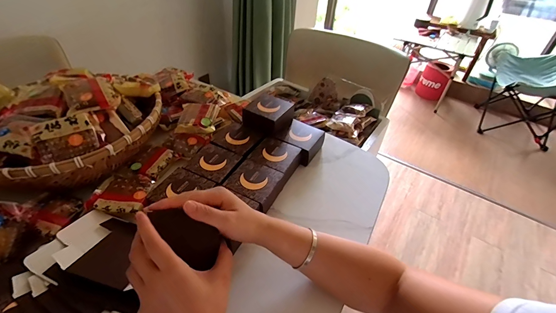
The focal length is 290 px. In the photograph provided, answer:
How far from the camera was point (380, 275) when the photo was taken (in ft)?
1.281

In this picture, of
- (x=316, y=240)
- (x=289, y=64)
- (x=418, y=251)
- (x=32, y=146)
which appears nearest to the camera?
(x=316, y=240)

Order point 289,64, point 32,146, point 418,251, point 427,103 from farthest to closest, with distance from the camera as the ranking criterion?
point 427,103, point 418,251, point 289,64, point 32,146

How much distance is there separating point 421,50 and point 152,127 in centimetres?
208.1

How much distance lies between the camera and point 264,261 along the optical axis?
455mm

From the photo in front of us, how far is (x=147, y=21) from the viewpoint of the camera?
1665 mm

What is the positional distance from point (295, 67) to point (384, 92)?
14.63 inches

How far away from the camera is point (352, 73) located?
1035mm

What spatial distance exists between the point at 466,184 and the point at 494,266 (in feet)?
1.686

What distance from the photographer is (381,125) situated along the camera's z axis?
0.959 metres

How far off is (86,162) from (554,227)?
6.464 feet

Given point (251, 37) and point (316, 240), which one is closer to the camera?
point (316, 240)

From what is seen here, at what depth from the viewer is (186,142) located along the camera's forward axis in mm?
605

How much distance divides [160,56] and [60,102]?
1.405m

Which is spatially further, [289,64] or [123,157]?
[289,64]

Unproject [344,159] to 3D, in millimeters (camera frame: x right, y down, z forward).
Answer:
(150, 6, 644)

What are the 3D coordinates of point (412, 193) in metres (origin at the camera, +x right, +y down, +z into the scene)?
(0.716, 0.196, 1.523)

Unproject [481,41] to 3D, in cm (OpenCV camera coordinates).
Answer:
(138.6, -78.4, 194.4)

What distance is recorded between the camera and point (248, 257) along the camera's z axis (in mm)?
461

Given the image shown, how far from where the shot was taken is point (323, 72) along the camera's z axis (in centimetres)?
109.3

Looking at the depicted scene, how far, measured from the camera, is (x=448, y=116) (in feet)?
6.651

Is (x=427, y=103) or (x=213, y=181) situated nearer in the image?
(x=213, y=181)

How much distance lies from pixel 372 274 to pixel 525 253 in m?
1.393
